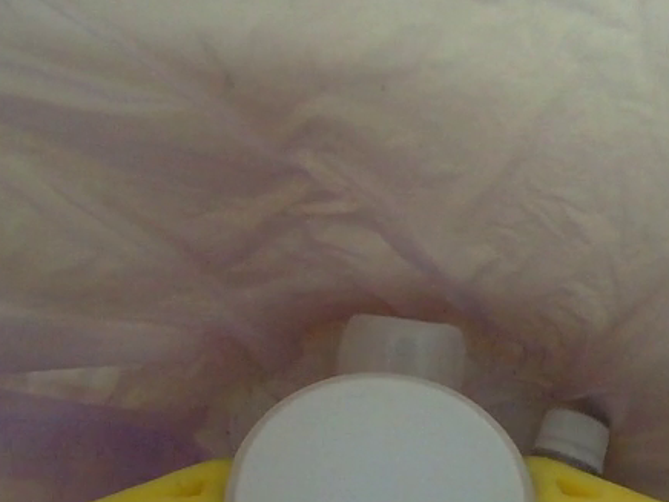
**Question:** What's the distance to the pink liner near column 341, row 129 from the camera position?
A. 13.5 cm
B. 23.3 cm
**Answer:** A.

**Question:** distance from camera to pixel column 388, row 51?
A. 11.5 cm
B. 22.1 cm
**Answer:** A.

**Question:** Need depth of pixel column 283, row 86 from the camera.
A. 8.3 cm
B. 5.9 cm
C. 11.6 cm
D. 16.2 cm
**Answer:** C.

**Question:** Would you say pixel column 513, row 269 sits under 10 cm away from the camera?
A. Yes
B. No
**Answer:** B.

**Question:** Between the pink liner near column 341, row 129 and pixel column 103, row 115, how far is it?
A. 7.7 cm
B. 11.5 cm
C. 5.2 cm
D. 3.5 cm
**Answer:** C.

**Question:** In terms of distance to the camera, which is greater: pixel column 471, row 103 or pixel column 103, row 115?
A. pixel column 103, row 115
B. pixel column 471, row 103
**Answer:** B.

